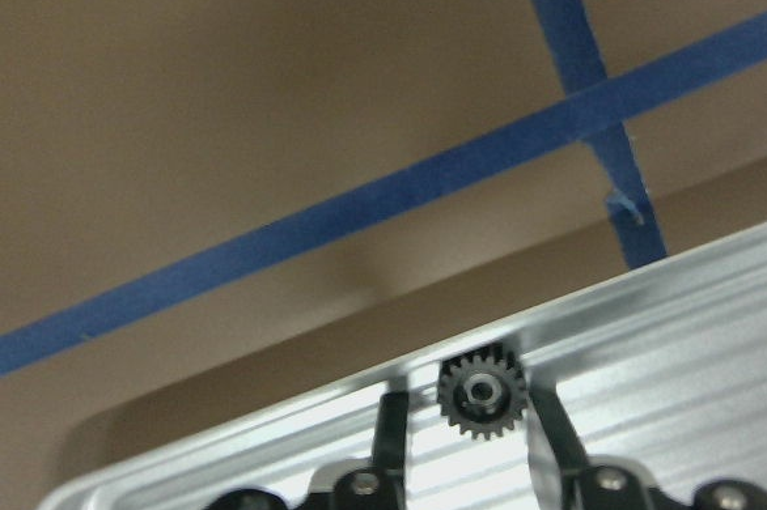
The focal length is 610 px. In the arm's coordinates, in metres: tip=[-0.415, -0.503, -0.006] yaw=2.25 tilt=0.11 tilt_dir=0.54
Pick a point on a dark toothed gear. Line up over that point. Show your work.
Dark toothed gear: pixel (481, 389)
Where the gripper would land: (466, 430)
Error right in the picture ~ 0.003 m
Error up in the picture ~ 0.017 m
Picture right, in the arm's axes = (cos(yaw), sin(yaw)) = (cos(2.25), sin(2.25)) = (-0.628, 0.778)
Picture up, in the arm's axes = (-sin(yaw), cos(yaw)) = (-0.778, -0.628)
Move = error right * picture right + error up * picture up = 0.003 * (-0.628, 0.778) + 0.017 * (-0.778, -0.628) = (-0.015, -0.008) m
Target = tip + move = (-0.415, -0.503) + (-0.015, -0.008) = (-0.430, -0.511) m
Distance to move = sqrt((-0.015)**2 + (-0.008)**2) = 0.017 m
Lined up already (within 0.02 m)? 0.017 < 0.02, so yes
